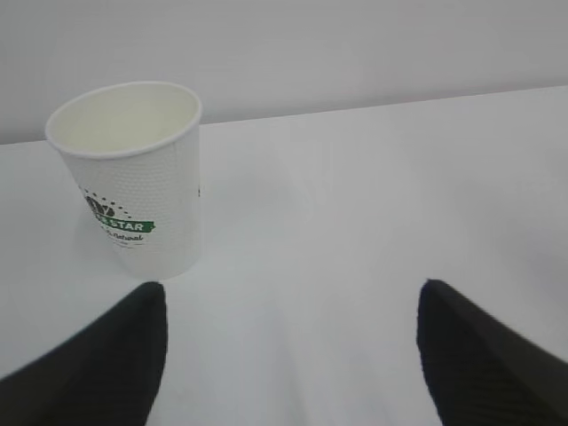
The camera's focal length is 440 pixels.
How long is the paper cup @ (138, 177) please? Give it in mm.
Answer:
~116 millimetres
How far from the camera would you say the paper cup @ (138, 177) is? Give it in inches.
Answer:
~9.4 inches
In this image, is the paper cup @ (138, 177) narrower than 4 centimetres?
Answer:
no
